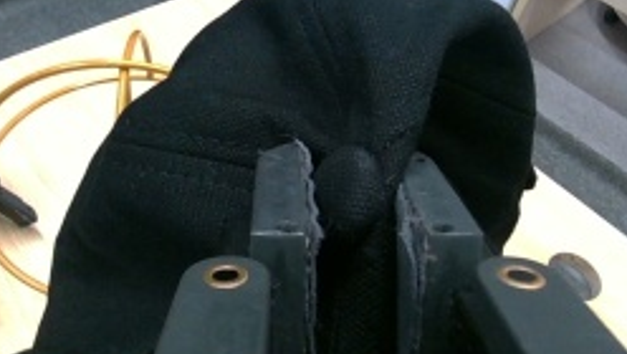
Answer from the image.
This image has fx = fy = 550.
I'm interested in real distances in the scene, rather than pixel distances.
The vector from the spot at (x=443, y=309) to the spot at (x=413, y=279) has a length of 0.6 centimetres.
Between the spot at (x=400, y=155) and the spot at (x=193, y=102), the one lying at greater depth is the spot at (x=193, y=102).
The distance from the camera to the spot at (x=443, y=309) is 8.0 centimetres.
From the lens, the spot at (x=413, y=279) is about 8.2 centimetres away.
